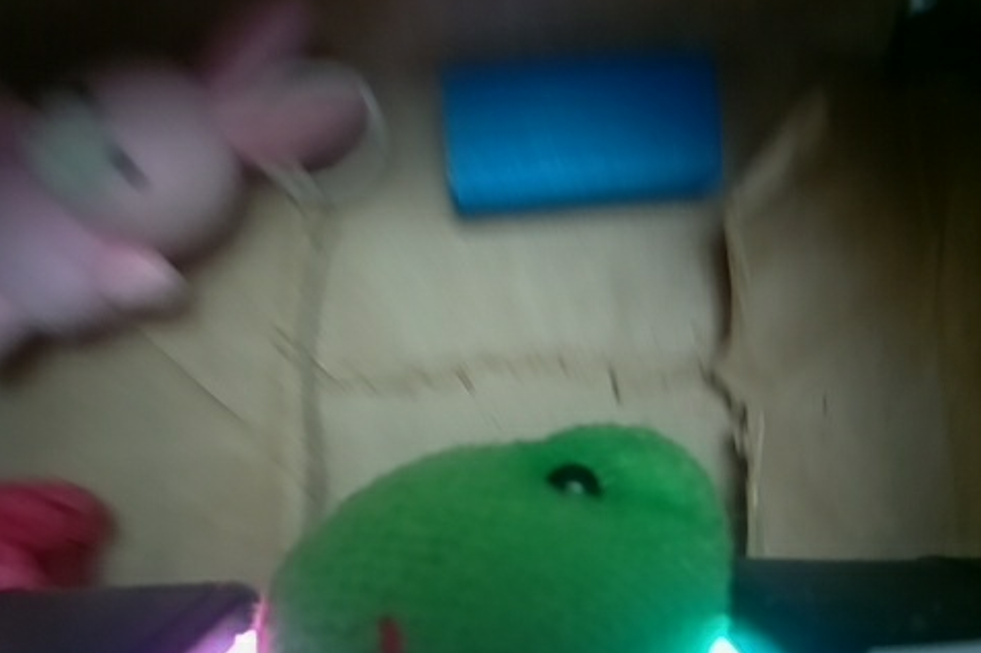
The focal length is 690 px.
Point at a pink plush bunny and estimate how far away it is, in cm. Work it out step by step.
Position in the image: (65, 224)
Opposite edges: (91, 72), (168, 304)
Size in the image = √((168 − 91)² + (304 − 72)²) = 244 px
Actual size ≈ 4.8 cm
Depth = focal length × actual size / size in the image = 690 × 4.8 / 244 = 13.6 cm
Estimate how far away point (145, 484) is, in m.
0.162
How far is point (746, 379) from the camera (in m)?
0.158
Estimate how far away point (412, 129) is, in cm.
16.6
